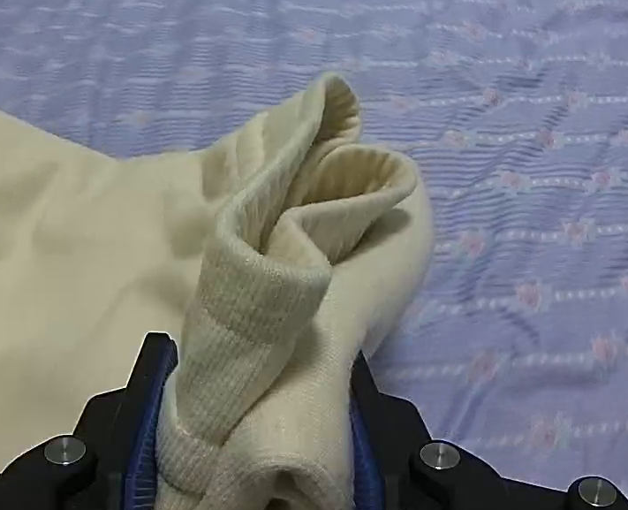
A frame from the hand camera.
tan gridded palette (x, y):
not in frame
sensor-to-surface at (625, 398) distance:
31 cm
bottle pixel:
bottle not found
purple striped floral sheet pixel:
(553, 92)
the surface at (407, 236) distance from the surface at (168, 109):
43 cm
